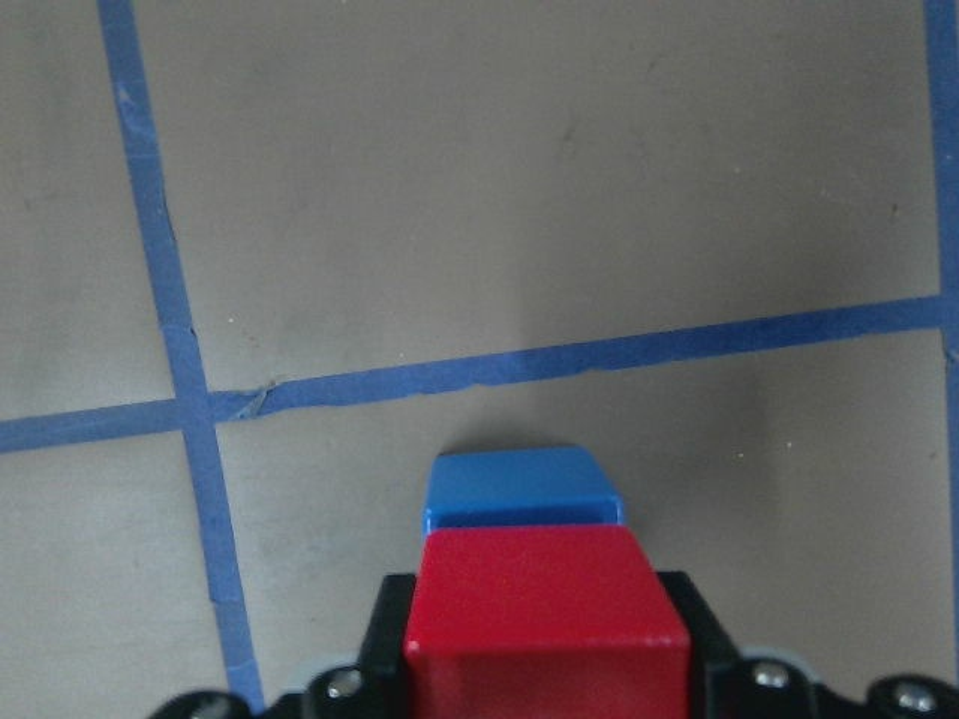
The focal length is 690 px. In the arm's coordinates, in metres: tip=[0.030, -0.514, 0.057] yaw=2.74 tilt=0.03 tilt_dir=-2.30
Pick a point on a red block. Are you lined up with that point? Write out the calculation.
Red block: pixel (540, 614)
Where the gripper would land: (535, 615)
Error right in the picture ≈ -0.002 m
Error up in the picture ≈ 0.017 m
Picture right, in the arm's axes = (cos(yaw), sin(yaw)) = (cos(2.74), sin(2.74)) = (-0.920, 0.391)
Picture up, in the arm's axes = (-sin(yaw), cos(yaw)) = (-0.391, -0.920)
Move = error right * picture right + error up * picture up = -0.002 * (-0.920, 0.391) + 0.017 * (-0.391, -0.920) = (-0.005, -0.016) m
Goal = tip + move = (0.030, -0.514) + (-0.005, -0.016) = (0.025, -0.530) m
Length of the move = sqrt((-0.005)^2 + (-0.016)^2) = 0.017 m
Lined up (within 0.02 m)? 0.017 < 0.02, so yes
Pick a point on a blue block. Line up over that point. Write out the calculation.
Blue block: pixel (522, 487)
Where the gripper would land: (535, 615)
Error right in the picture ≈ -0.001 m
Error up in the picture ≈ 0.023 m
Picture right, in the arm's axes = (cos(yaw), sin(yaw)) = (cos(2.74), sin(2.74)) = (-0.920, 0.391)
Picture up, in the arm's axes = (-sin(yaw), cos(yaw)) = (-0.391, -0.920)
Move = error right * picture right + error up * picture up = -0.001 * (-0.920, 0.391) + 0.023 * (-0.391, -0.920) = (-0.008, -0.022) m
Goal = tip + move = (0.030, -0.514) + (-0.008, -0.022) = (0.022, -0.536) m
Length of the move = sqrt((-0.008)^2 + (-0.022)^2) = 0.023 m
Lined up to begin with (within 0.02 m)? 0.023 >= 0.02, so no
